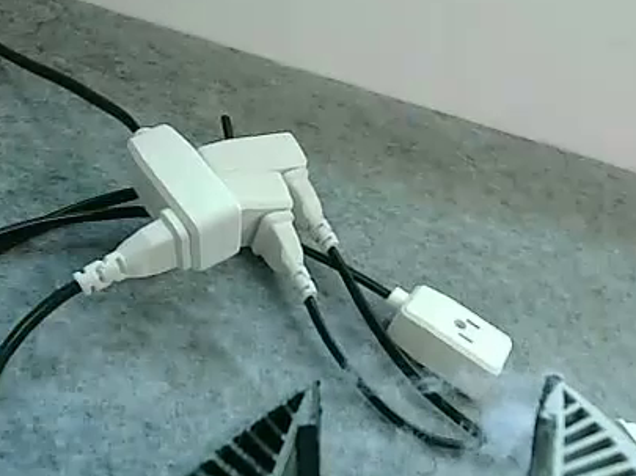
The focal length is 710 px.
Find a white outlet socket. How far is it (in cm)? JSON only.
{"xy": [451, 333], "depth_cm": 28.7}
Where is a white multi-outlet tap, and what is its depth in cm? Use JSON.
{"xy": [189, 195], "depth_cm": 24.9}
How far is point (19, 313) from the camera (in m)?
0.23
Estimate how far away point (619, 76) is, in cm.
48.8
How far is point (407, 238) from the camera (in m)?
0.37
